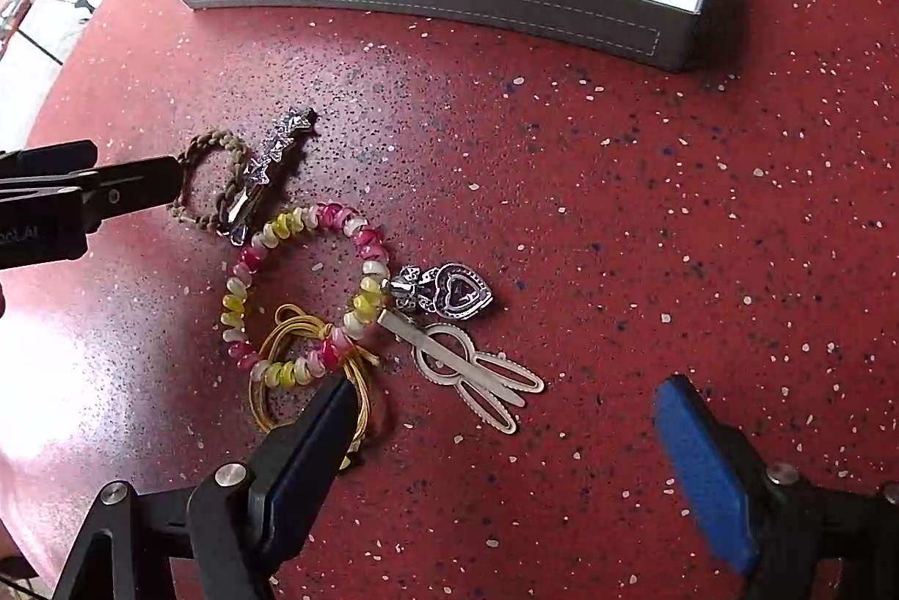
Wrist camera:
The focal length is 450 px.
Input: Left or right: which way does the heart charm travel to reach the star clip @ (271,163) in this shot?
Output: Left.
Input: The silver rabbit-shaped clip @ (477,369) is the target. Which way does the star clip @ (271,163) have to move in the image to reach it, right or left?
Output: Right.
Input: Relative to the photo, should the star clip @ (271,163) be pushed down or up so it arrives at the heart charm?
Output: Down.
Input: which way does the star clip @ (271,163) move in the image to get to the silver rabbit-shaped clip @ (477,369), up or down?
Output: Down.
Input: if the fingers only open to 3 centimetres, is the heart charm too wide for them?
Output: No.
